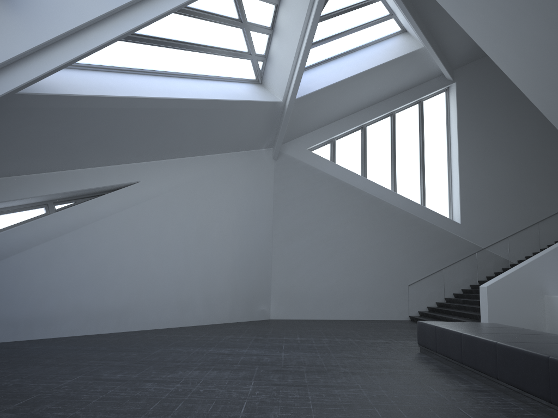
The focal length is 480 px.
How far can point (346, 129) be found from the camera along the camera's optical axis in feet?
59.7

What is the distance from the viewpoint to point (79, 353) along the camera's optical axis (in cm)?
783

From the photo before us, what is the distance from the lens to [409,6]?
49.0ft

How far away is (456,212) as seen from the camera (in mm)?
19229

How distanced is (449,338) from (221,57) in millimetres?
9735

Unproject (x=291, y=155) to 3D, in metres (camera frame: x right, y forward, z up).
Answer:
(0.46, 17.46, 1.94)

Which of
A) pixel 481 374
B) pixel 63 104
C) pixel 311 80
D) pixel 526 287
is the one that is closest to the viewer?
pixel 481 374

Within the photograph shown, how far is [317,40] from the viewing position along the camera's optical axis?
15.8m

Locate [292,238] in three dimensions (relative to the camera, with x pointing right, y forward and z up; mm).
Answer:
(470, 17023, -1046)

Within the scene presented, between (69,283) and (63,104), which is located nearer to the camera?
(63,104)

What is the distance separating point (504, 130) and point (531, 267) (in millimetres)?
10122

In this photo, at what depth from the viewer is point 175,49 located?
39.3 ft

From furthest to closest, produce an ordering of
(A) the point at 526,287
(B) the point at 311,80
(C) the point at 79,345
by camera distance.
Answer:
1. (B) the point at 311,80
2. (A) the point at 526,287
3. (C) the point at 79,345

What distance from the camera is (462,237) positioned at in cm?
1885

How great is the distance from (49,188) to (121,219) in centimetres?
179

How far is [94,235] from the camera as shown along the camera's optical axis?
10751 millimetres

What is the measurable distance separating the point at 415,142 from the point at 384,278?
19.2 feet

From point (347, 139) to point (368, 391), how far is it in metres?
14.2

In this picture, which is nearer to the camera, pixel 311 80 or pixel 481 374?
pixel 481 374

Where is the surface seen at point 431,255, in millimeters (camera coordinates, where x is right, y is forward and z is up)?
(5814, 18380, -1772)

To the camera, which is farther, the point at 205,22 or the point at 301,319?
the point at 301,319

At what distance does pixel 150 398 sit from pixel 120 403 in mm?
333

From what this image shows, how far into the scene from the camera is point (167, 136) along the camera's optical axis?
12375mm
